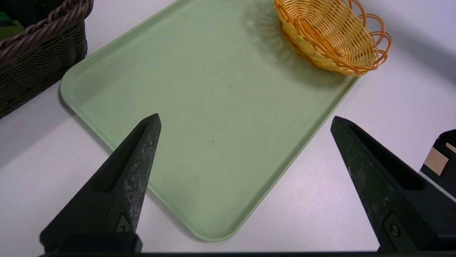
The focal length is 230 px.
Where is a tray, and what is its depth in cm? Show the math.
Location: (205, 67)
Endpoints: (137, 26), (287, 168)
Apparent size = √((287 - 137)² + (168 - 26)²) = 207 px
Physical size ≈ 27.1 cm
Distance from the camera = focal length · physical size / apparent size = 230 · 27.1 / 207 = 30.1 cm
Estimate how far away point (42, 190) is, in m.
0.237
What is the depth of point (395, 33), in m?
0.391
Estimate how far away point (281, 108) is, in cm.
30.7
